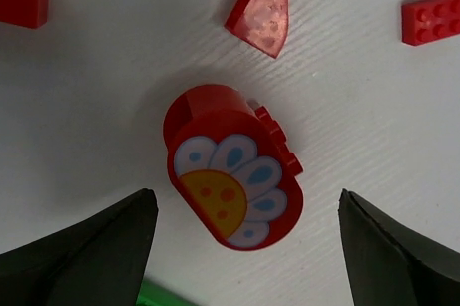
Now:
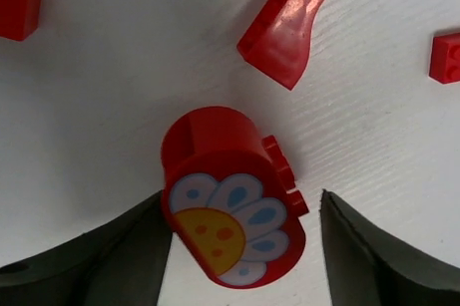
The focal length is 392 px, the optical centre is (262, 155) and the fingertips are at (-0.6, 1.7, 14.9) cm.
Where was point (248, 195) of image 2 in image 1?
[244, 155]
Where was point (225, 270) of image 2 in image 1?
[231, 233]
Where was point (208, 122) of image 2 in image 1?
[202, 93]
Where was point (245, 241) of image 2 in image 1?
[247, 201]
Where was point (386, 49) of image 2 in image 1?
[359, 19]
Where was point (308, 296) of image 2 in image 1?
[316, 269]
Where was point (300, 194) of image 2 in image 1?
[294, 155]
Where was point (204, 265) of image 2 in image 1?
[211, 229]
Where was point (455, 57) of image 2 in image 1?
[422, 20]
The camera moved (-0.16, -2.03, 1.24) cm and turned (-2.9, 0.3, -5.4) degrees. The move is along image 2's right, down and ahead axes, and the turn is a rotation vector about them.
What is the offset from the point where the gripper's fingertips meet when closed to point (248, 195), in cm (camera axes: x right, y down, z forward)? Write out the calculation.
Same point in image 1: (244, 155)
Lens distortion: small
With the camera's turn undone = (244, 155) rotated by (2.9, -0.3, 5.4) degrees = (243, 133)
Parallax in y = 133 − 195 = -62 px
Pixels from centre = 133 − 155 = -22 px
Depth = (focal length × move down − pixels from centre × move ahead) ÷ parallax = (392 × (-2.03) − (-22) × 1.24) ÷ (-62) = (-795.76 − (-27.28)) ÷ (-62) = -768.48 ÷ (-62) = 12.4 cm
Right of the camera = (x − centre x) × depth ÷ focal length = (248 − 262) × 12.4 ÷ 392 = -0.4 cm
Down from the camera = (y − centre y) × depth ÷ focal length = (195 − 155) × 12.4 ÷ 392 = 1.3 cm
Offset = (right, down, depth) − fingertips = (-0.4, 1.3, 12.4) − (-0.6, 1.7, 14.9) = (0.2, -0.4, -2.5) cm
If I closed now, would that point be between the fingertips? no
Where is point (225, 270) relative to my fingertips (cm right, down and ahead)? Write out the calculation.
Same point in image 1: (231, 233)
Lens distortion: small
With the camera's turn undone = (231, 233) rotated by (2.9, -0.3, 5.4) degrees = (223, 209)
Parallax in y = 209 − 270 = -61 px
Pixels from centre = 209 − 155 = 54 px
Depth = (focal length × move down − pixels from centre × move ahead) ÷ parallax = (392 × (-2.03) − 54 × 1.24) ÷ (-61) = (-795.76 − 66.96) ÷ (-61) = -862.72 ÷ (-61) = 14.1 cm
Right of the camera = (x − centre x) × depth ÷ focal length = (225 − 262) × 14.1 ÷ 392 = -1.3 cm
Down from the camera = (y − centre y) × depth ÷ focal length = (270 − 155) × 14.1 ÷ 392 = 4.1 cm
Offset = (right, down, depth) − fingertips = (-1.3, 4.1, 14.1) − (-0.6, 1.7, 14.9) = (-0.7, 2.4, -0.8) cm
If I closed now, would that point be between the fingertips? yes
